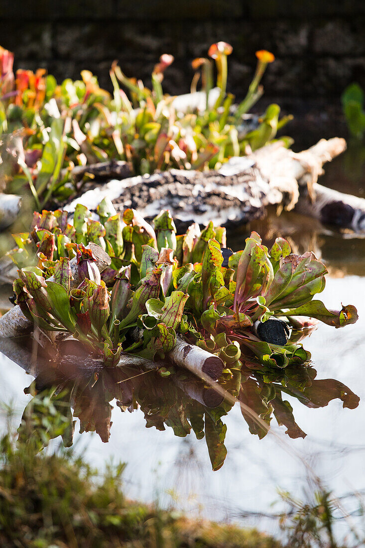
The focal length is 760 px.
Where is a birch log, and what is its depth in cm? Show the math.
Location: (220, 186)
Opposite edges: (66, 209), (345, 146)
Size in pixels = √((345 − 66)² + (209 − 146)²) = 286 px
Physical size ≈ 75.0 cm
Distance = focal length × physical size / size in pixels = 760 × 75.0 / 286 = 199.3 cm
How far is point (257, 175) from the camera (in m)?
2.085
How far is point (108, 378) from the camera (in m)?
1.400
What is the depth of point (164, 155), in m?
2.048
